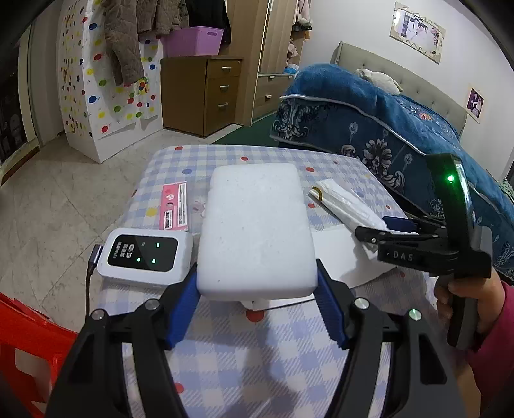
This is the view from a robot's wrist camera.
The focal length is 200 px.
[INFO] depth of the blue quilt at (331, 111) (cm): 45.7
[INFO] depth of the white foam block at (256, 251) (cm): 10.7
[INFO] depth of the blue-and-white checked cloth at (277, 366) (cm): 12.2
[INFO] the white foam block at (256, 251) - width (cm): 6.6
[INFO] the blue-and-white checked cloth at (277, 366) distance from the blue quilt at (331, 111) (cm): 55.8
